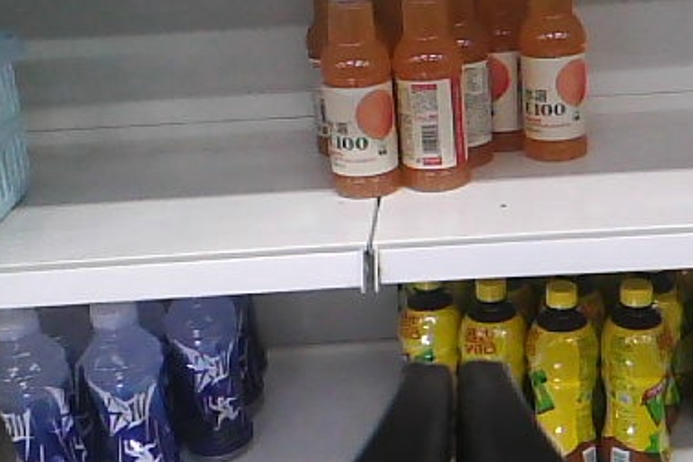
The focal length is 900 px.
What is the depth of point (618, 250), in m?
0.73
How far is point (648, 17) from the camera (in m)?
1.01
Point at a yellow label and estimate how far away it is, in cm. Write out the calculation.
Pixel: (426, 330)
Endpoints: (400, 337), (457, 337)
Size in the image = 457 − 400 = 57 px
Physical size ≈ 5.8 cm
Distance from the camera = focal length × physical size / size in the image = 900 × 5.8 / 57 = 91.6 cm
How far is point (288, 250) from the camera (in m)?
0.74
